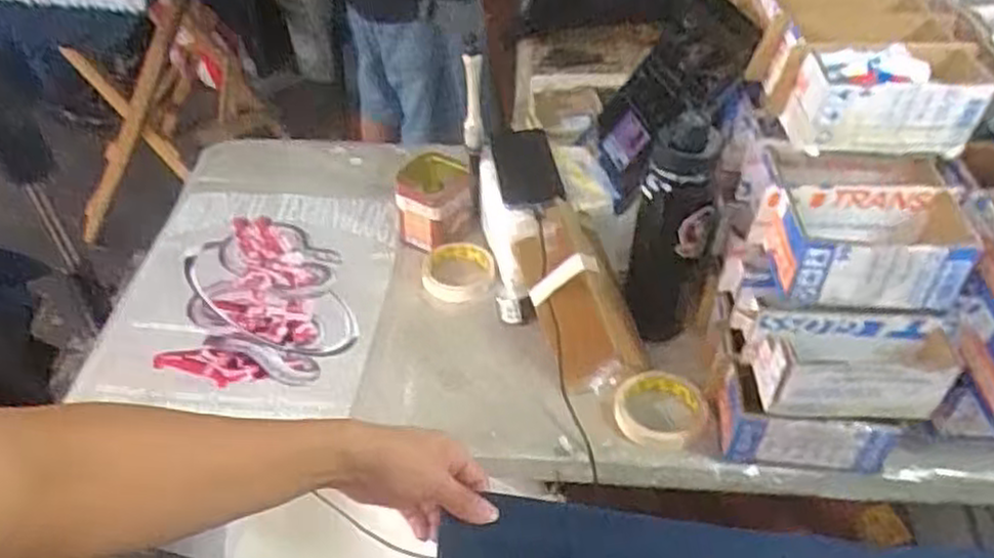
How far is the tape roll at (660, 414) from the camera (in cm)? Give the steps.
Edges: (611, 409), (709, 409)
Real span ~ 10.4 cm
Apparent span = 709 - 611 = 98 px
Focal length ~ 770 px
Depth = focal length * real span / apparent span = 770 * 10.4 / 98 = 81.7 cm
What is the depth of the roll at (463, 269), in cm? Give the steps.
Edges: (422, 273), (495, 273)
Real span ~ 9.5 cm
Apparent span = 495 - 422 = 73 px
Depth = focal length * real span / apparent span = 770 * 9.5 / 73 = 100.2 cm
